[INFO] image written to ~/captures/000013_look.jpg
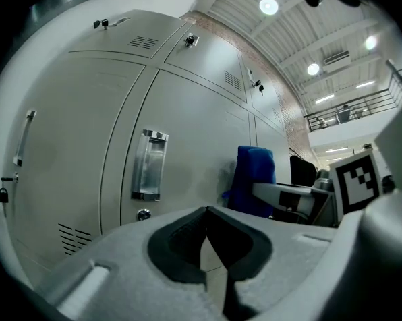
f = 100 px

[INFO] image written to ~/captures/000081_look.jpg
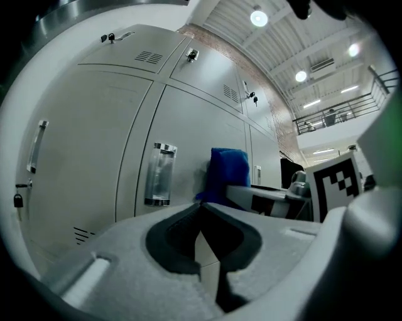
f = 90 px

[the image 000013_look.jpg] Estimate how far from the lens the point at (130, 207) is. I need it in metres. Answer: 0.123 meters
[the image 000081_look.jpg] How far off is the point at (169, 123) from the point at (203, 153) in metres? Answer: 0.090 meters
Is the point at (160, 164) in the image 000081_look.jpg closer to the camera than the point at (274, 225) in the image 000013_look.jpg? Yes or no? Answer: no
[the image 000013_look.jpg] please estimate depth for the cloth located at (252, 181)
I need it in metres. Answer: 0.162 meters
